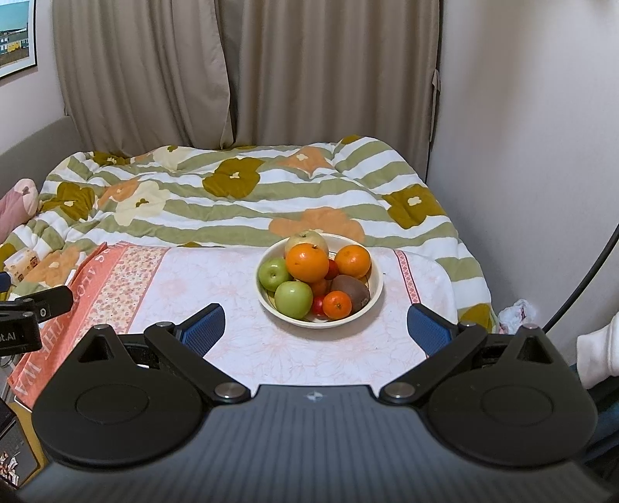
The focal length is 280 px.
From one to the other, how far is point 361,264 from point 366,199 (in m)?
0.55

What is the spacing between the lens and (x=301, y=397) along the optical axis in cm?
5.5

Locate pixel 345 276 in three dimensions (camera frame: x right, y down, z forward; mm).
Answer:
(48, 57, 429)

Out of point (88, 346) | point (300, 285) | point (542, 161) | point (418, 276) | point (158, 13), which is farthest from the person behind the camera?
point (158, 13)

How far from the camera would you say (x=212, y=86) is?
1.12 m

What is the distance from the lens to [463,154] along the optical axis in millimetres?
1102

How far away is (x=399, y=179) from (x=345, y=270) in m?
0.76

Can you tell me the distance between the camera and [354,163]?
1202mm

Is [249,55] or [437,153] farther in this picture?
[437,153]

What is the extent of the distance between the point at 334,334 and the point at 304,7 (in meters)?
1.38

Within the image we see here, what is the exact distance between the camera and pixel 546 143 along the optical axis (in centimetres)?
59.4

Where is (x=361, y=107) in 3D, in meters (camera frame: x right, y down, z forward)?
(0.251, -0.668, 1.368)

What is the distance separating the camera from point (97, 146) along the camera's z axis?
1.38 metres

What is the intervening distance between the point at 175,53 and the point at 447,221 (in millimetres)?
1399

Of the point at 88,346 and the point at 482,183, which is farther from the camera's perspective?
the point at 482,183

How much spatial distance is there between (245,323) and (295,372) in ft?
0.36

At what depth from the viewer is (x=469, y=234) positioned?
1.10 meters

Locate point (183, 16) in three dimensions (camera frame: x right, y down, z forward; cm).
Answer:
(-60.4, -103.3, 94.6)

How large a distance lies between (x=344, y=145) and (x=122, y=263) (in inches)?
42.14

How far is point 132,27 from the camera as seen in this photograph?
3.148 ft

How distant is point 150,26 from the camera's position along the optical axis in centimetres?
98.1

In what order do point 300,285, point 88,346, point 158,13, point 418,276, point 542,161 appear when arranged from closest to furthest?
point 88,346 → point 300,285 → point 418,276 → point 542,161 → point 158,13

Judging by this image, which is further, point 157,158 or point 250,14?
point 157,158
